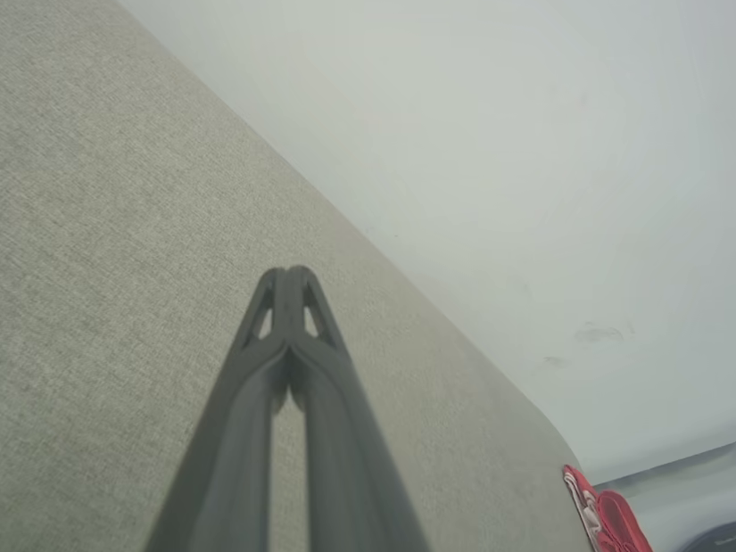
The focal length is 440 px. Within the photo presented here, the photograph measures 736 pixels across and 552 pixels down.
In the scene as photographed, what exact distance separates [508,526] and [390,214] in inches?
18.29

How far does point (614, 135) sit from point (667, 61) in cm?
11.0

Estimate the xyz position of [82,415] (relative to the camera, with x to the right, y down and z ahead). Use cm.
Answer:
(-11.2, 5.6, 15.9)

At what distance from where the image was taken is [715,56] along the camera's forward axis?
0.60 m

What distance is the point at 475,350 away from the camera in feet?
1.82

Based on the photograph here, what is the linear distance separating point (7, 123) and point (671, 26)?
0.73 metres

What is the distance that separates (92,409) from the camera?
0.534ft

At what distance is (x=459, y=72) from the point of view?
0.59 meters

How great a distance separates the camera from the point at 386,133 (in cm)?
63.9

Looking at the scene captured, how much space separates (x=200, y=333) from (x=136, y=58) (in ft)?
0.79

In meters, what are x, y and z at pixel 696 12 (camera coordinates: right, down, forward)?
(0.415, -0.333, 0.568)

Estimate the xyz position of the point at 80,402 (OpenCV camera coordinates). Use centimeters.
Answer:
(-11.4, 5.1, 16.1)

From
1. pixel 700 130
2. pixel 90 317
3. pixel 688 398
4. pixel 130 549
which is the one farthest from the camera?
pixel 688 398

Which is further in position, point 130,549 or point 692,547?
point 692,547

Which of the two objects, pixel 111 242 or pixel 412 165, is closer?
pixel 111 242

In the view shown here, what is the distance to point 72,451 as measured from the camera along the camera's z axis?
0.498ft

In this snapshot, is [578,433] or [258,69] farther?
[578,433]

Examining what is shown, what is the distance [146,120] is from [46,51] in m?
0.07

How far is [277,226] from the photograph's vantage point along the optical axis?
0.34 m

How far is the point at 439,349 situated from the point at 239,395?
0.41 metres

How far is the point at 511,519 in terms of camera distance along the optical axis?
1.285 ft

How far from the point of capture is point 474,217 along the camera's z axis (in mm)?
732

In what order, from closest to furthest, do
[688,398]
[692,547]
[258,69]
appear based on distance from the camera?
1. [258,69]
2. [688,398]
3. [692,547]
